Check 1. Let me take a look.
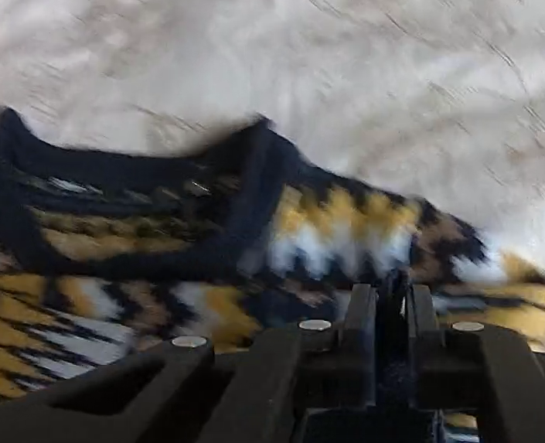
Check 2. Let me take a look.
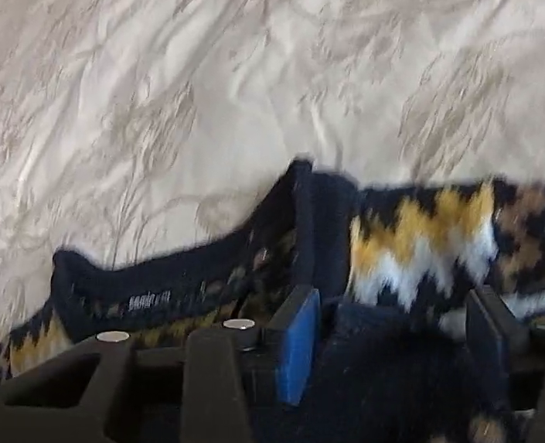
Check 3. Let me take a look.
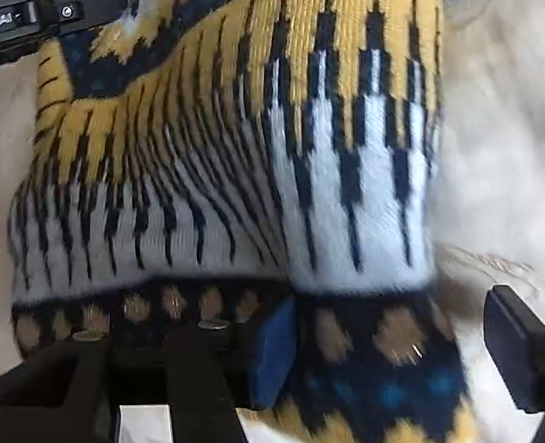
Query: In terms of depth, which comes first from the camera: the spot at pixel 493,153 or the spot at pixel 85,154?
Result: The spot at pixel 493,153.
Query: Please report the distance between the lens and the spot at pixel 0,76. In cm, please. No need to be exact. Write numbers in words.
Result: Forty-one centimetres.
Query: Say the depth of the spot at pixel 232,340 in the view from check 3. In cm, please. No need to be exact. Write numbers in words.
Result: Ten centimetres.
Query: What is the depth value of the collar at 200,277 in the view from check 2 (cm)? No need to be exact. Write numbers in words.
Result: Twenty-seven centimetres.
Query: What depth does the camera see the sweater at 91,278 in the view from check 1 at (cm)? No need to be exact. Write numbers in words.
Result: Twenty-five centimetres.
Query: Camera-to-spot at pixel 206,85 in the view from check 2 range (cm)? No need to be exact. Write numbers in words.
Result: Thirty-three centimetres.
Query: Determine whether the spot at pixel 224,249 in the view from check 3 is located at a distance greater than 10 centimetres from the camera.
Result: Yes.
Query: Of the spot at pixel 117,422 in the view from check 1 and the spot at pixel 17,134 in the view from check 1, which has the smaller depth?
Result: The spot at pixel 117,422 in the view from check 1.
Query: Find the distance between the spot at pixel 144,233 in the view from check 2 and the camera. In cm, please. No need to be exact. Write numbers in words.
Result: Thirty-one centimetres.
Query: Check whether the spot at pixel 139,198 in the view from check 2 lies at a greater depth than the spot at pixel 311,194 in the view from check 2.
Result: Yes.
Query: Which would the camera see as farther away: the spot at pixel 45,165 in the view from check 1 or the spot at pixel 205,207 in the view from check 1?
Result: The spot at pixel 45,165 in the view from check 1.
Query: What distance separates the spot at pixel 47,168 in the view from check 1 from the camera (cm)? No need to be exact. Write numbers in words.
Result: Thirty centimetres.
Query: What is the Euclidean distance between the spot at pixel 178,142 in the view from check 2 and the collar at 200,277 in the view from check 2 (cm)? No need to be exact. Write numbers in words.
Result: Ten centimetres.
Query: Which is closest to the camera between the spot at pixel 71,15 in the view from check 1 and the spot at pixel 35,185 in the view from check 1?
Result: The spot at pixel 35,185 in the view from check 1.
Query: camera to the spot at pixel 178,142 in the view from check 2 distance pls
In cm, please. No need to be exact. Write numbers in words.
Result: Thirty-three centimetres.
